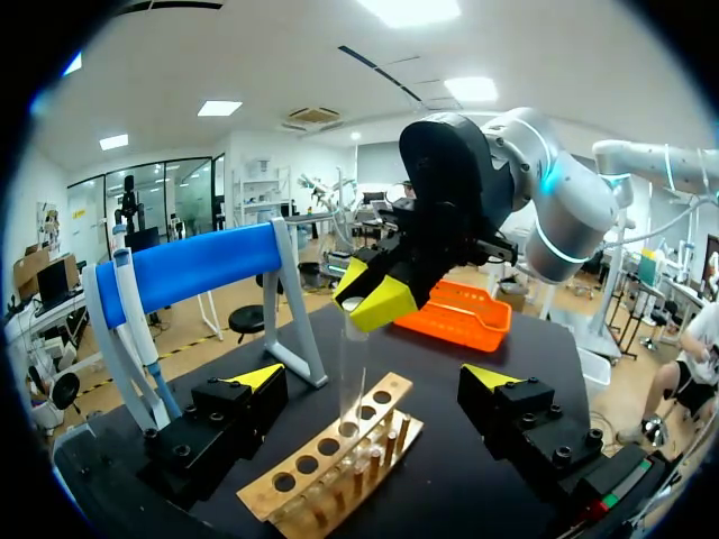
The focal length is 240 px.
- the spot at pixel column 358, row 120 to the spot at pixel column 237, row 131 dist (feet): 7.9
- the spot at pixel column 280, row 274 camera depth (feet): 1.1
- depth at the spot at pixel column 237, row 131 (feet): 11.4
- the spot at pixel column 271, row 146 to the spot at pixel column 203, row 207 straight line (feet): 7.2
